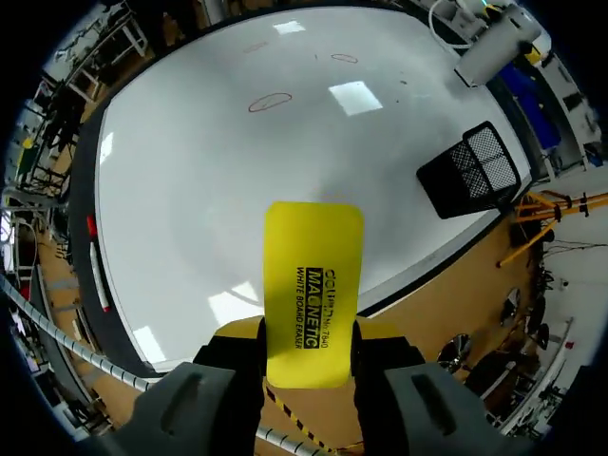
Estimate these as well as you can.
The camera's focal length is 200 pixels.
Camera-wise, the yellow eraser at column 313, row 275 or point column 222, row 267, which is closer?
yellow eraser at column 313, row 275
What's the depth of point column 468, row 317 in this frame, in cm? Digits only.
98.8
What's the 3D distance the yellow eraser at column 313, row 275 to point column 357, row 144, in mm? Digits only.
185
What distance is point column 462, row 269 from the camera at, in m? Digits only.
1.015
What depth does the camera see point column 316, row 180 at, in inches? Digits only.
8.3
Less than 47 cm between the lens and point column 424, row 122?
yes
